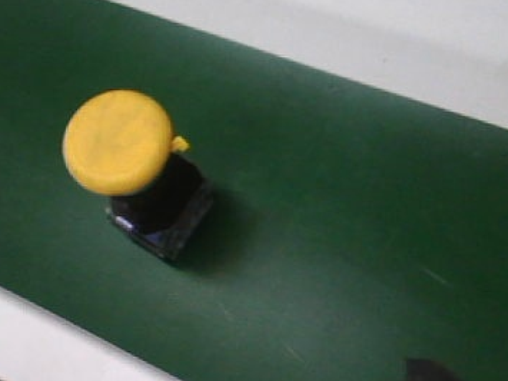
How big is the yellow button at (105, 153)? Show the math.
Real span ≈ 3.6 cm
Opposite edges: (78, 181), (156, 103)
Span in the image = sqrt((156 - 78)^2 + (181 - 103)^2) = 110 px
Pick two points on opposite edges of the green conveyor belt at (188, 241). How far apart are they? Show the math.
Real span ≈ 14.5 cm
Opposite edges: (150, 361), (251, 48)
Span in the image = sqrt((251 - 150)^2 + (361 - 48)^2) = 329 px
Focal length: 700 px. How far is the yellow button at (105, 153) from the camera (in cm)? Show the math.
Depth = focal length * real span / span in the image = 700 * 3.6 / 110 = 22.9 cm
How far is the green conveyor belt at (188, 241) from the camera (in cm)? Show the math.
Depth = focal length * real span / span in the image = 700 * 14.5 / 329 = 30.9 cm
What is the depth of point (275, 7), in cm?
40.4
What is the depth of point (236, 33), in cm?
40.2
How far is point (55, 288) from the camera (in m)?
0.302
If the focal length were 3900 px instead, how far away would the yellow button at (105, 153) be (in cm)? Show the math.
Depth = focal length * real span / span in the image = 3900 * 3.6 / 110 = 127.6 cm
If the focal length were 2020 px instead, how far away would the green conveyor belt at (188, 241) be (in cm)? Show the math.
Depth = focal length * real span / span in the image = 2020 * 14.5 / 329 = 89.0 cm
